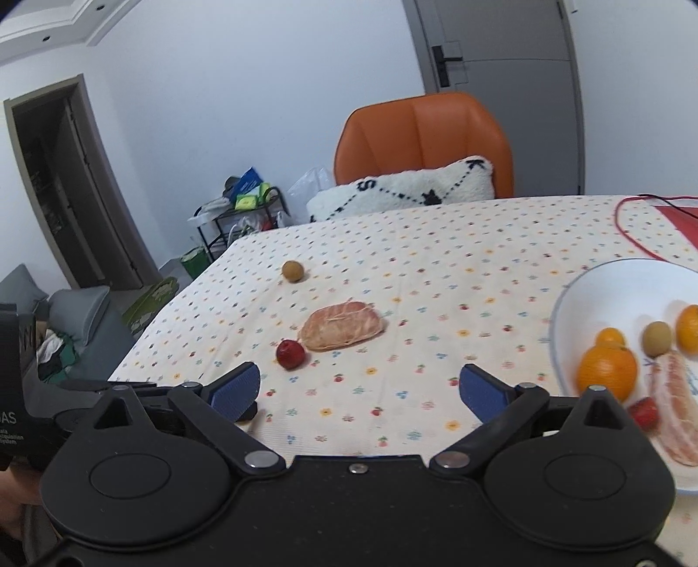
Given the surface at <435, 146> and the red fruit at <290, 353>, the farther one from the lens is the surface at <435, 146>.
Relative to the camera, the white bowl at <580, 301> sits at a depth of 19.9cm.
The estimated depth of the surface at <151, 257> from the camera is 244.3cm.
From where the picture was taken, the surface at <108, 199> is about 208.9cm away.
Relative to the camera, the surface at <90, 262> sits at a depth of 259.6cm.
